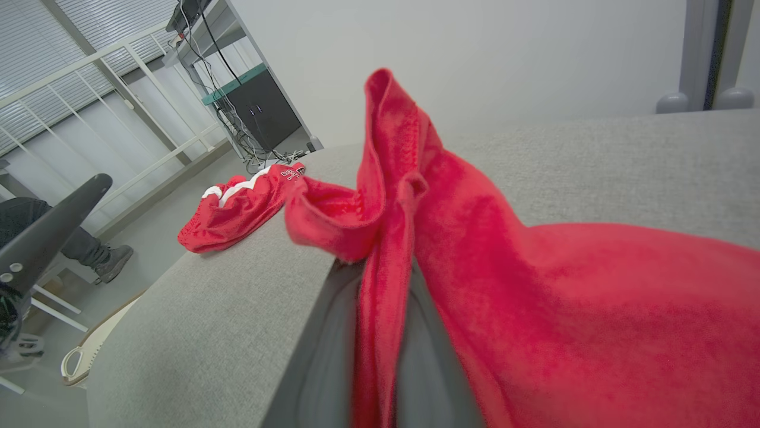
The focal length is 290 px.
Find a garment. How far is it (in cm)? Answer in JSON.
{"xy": [241, 203], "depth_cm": 37.3}
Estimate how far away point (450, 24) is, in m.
0.547
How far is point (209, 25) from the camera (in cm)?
113.0
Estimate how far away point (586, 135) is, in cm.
25.7
